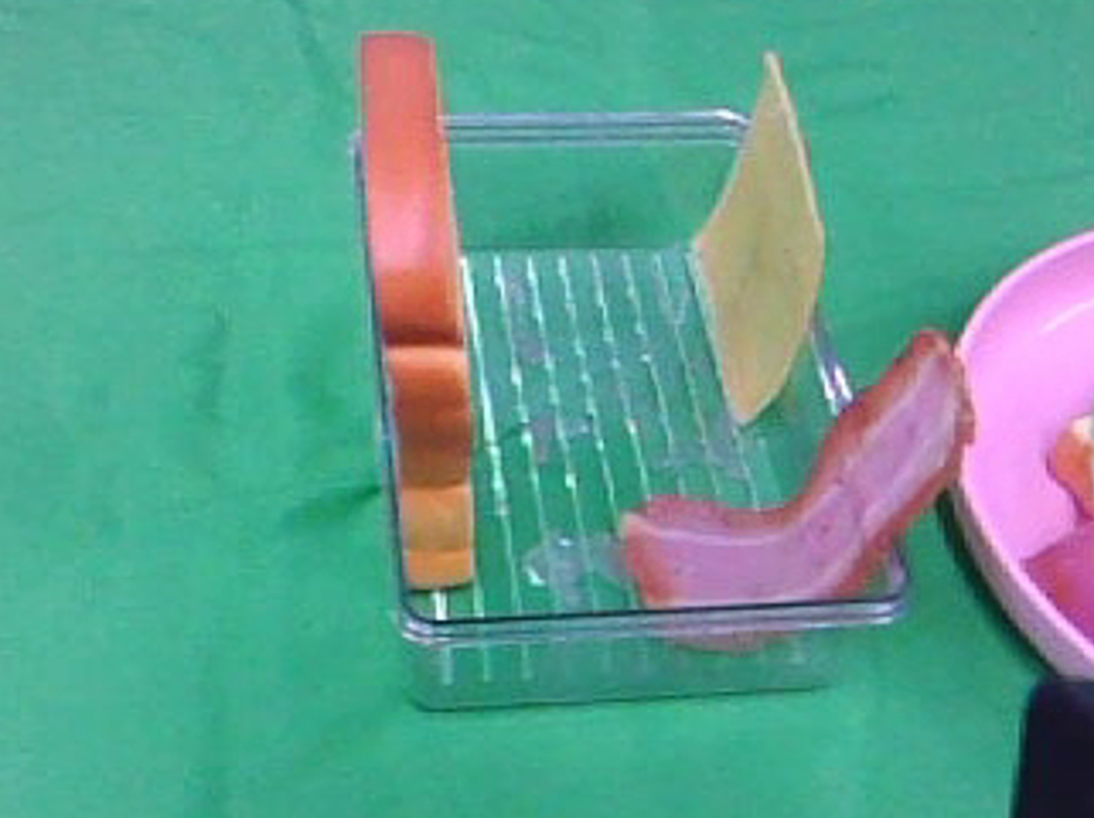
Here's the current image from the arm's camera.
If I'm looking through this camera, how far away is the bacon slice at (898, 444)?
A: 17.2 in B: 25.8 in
A
